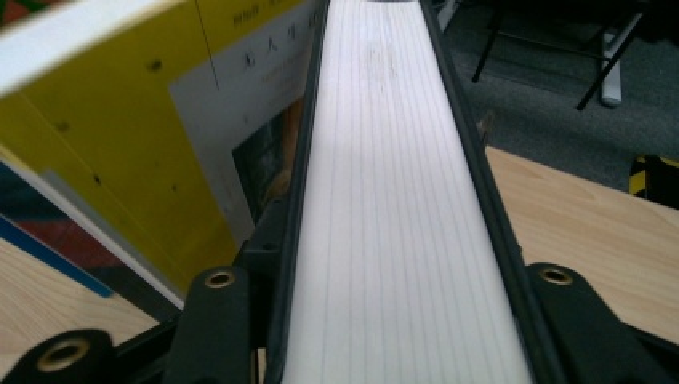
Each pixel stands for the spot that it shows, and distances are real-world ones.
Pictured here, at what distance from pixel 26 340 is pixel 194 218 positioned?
0.210 metres

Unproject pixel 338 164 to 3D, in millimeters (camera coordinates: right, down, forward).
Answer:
(0, -7, 88)

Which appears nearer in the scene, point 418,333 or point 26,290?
point 418,333

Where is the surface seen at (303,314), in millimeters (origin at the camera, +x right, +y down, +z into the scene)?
(-7, 23, 66)

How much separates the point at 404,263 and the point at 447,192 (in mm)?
22

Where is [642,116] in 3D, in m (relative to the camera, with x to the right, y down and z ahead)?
(1.205, -0.301, 1.370)

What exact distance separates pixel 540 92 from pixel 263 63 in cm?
158.5

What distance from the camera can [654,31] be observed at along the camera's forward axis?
1.616 meters

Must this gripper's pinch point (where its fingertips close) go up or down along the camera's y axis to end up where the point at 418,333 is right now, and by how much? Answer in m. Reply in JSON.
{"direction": "down", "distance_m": 0.019}

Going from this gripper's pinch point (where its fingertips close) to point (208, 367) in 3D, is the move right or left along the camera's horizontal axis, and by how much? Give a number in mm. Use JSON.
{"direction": "left", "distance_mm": 28}

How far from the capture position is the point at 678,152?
4.163ft

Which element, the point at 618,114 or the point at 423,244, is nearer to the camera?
the point at 423,244

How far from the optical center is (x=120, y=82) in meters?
0.097

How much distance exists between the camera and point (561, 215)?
1.075ft

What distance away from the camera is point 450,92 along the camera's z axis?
4.30 inches

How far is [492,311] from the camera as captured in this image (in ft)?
0.216

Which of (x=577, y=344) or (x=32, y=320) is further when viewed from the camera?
(x=32, y=320)

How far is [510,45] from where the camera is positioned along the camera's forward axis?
159.3cm

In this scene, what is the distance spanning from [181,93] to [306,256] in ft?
0.257

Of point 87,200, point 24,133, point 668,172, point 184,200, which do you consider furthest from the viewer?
point 668,172

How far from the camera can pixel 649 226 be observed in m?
0.324

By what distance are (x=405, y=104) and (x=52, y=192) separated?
0.103 meters

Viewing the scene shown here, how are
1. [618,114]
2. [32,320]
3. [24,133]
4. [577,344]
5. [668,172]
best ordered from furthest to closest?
[618,114], [668,172], [32,320], [24,133], [577,344]

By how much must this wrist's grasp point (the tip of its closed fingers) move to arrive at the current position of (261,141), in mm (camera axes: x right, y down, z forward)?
(-46, -31, 56)

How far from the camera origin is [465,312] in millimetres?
66

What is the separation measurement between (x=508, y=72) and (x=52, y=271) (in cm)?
164.6

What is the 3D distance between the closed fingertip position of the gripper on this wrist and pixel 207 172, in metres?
0.072
